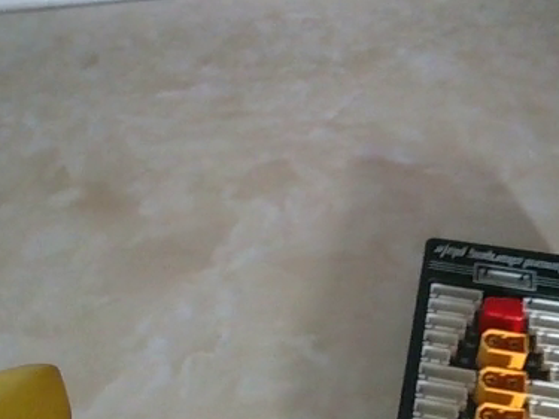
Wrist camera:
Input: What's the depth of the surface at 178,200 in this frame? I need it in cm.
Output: 30.9
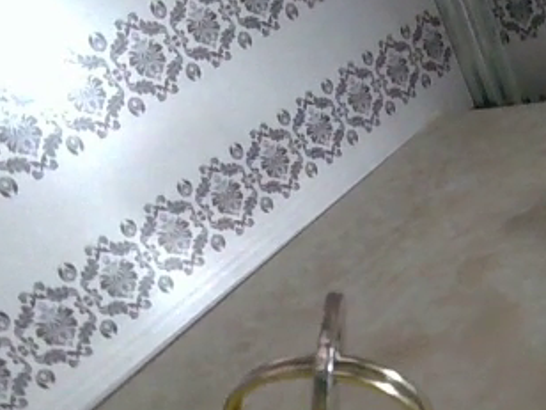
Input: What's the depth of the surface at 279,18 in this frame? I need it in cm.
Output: 64.6
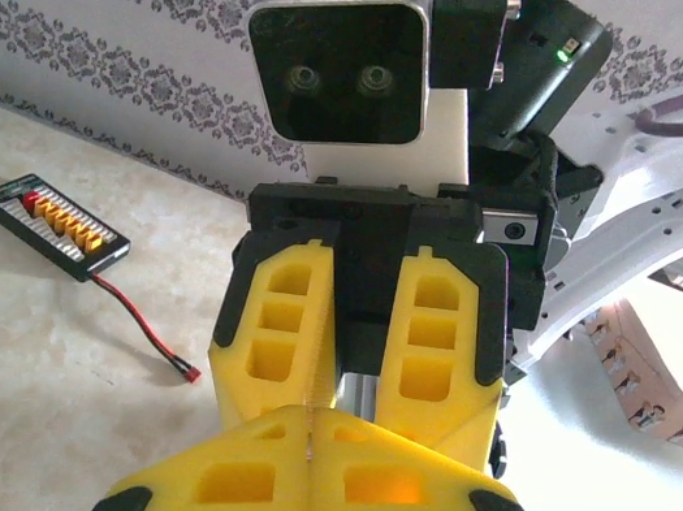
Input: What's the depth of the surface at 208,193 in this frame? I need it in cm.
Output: 67.6
